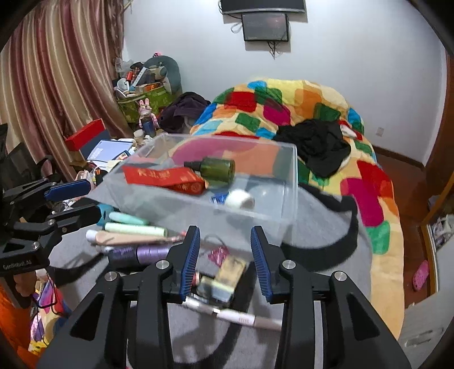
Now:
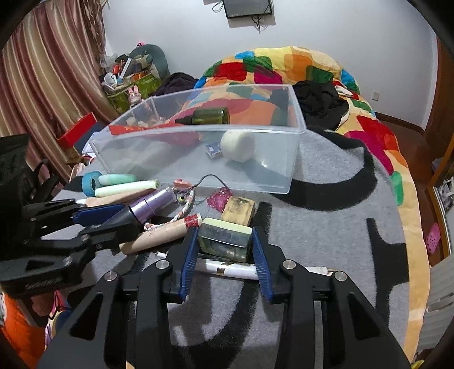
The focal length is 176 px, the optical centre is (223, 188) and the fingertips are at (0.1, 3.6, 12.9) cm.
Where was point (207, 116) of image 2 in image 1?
[214, 165]
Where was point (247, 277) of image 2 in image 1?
[234, 321]
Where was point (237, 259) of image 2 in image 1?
[227, 306]
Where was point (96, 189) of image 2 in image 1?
[106, 222]
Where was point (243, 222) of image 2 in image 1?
[234, 280]
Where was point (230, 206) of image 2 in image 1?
[226, 264]
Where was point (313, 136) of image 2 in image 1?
[307, 198]
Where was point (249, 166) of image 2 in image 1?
[246, 225]
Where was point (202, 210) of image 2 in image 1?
[203, 262]
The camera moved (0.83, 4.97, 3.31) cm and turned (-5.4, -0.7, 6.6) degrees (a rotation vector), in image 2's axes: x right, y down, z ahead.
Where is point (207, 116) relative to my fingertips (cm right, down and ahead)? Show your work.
Match in image 1: (214, 165)
Lens distortion: too large to triangulate
Depth by eye: about 25.6 cm
Right of the camera: about -2.5 cm
Down from the camera: about -11.2 cm
Offset = (right, down, depth) - fingertips = (-2.5, -11.2, 25.6) - (0.1, 3.6, 12.9) = (-2.6, -14.8, 12.7) cm
Between the fingers? no
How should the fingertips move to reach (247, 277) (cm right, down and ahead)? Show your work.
Match in image 1: (234, 321)
Lens distortion: too large to triangulate
Depth by eye: about 11.0 cm
Right of the camera: about 1.7 cm
Down from the camera: about 6.2 cm
Offset = (right, down, depth) - fingertips = (1.7, 6.2, 11.0) - (0.1, 3.6, 12.9) = (1.6, 2.6, -1.9) cm
Between the fingers? no
